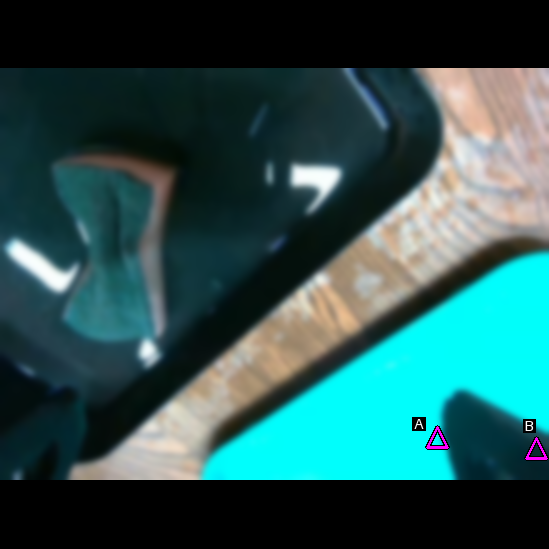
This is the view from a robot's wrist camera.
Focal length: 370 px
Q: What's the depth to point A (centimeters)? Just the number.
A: 29.8
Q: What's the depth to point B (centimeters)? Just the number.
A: 6.6
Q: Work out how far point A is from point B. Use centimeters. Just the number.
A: 26.6
